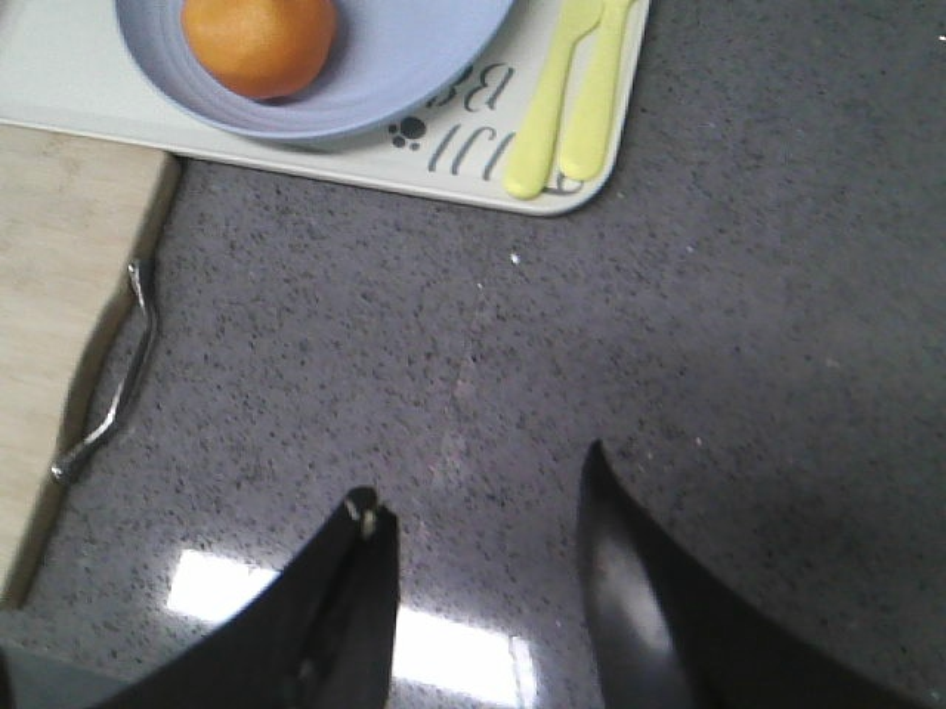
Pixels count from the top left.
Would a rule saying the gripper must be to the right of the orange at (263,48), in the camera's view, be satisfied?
Yes
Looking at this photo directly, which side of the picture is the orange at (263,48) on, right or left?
Left
